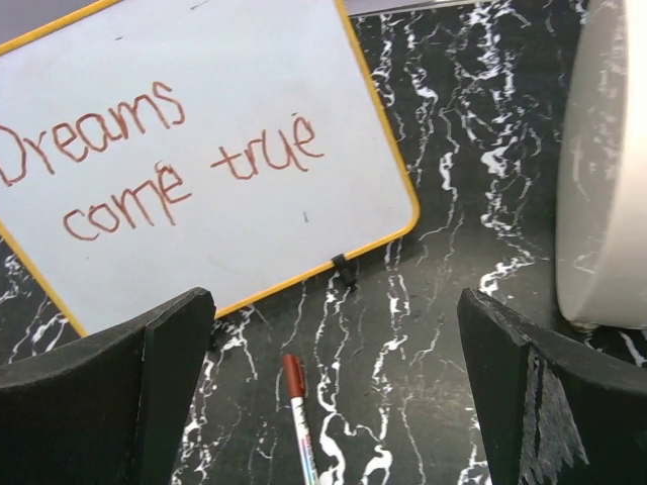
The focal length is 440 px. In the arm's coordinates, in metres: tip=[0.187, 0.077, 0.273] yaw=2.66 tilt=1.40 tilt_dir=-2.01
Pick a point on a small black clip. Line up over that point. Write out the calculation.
Small black clip: pixel (339, 262)
Where the gripper would land: (416, 418)
Offset right in the picture: about -0.060 m
Offset up in the picture: about 0.140 m
Picture right, in the arm's axes = (cos(yaw), sin(yaw)) = (cos(2.66), sin(2.66)) = (-0.886, 0.463)
Picture up, in the arm's axes = (-sin(yaw), cos(yaw)) = (-0.463, -0.886)
Move = offset right * picture right + offset up * picture up = -0.060 * (-0.886, 0.463) + 0.140 * (-0.463, -0.886) = (-0.012, -0.152) m
New position = tip + move = (0.187, 0.077) + (-0.012, -0.152) = (0.175, -0.075) m
Distance to move = sqrt((-0.012)^2 + (-0.152)^2) = 0.152 m
Lined up to begin with (within 0.02 m)? 0.152 >= 0.02, so no
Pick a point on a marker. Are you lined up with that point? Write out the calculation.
Marker: pixel (294, 376)
Where the gripper would land: (416, 418)
Offset right in the picture: about -0.108 m
Offset up in the picture: about 0.040 m
Picture right, in the arm's axes = (cos(yaw), sin(yaw)) = (cos(2.66), sin(2.66)) = (-0.886, 0.463)
Picture up, in the arm's axes = (-sin(yaw), cos(yaw)) = (-0.463, -0.886)
Move = offset right * picture right + offset up * picture up = -0.108 * (-0.886, 0.463) + 0.040 * (-0.463, -0.886) = (0.077, -0.085) m
New position = tip + move = (0.187, 0.077) + (0.077, -0.085) = (0.264, -0.008) m
Distance to move = sqrt(0.077^2 + (-0.085)^2) = 0.115 m
Lined up (within 0.02 m)? 0.115 >= 0.02, so no
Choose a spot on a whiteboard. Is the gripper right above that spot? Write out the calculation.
Whiteboard: pixel (184, 116)
Where the gripper would land: (416, 418)
Offset right in the picture: about -0.159 m
Offset up in the picture: about 0.220 m
Picture right, in the arm's axes = (cos(yaw), sin(yaw)) = (cos(2.66), sin(2.66)) = (-0.886, 0.463)
Picture up, in the arm's axes = (-sin(yaw), cos(yaw)) = (-0.463, -0.886)
Move = offset right * picture right + offset up * picture up = -0.159 * (-0.886, 0.463) + 0.220 * (-0.463, -0.886) = (0.039, -0.269) m
New position = tip + move = (0.187, 0.077) + (0.039, -0.269) = (0.226, -0.192) m
Distance to move = sqrt(0.039^2 + (-0.269)^2) = 0.272 m
Lined up (within 0.02 m)? 0.272 >= 0.02, so no
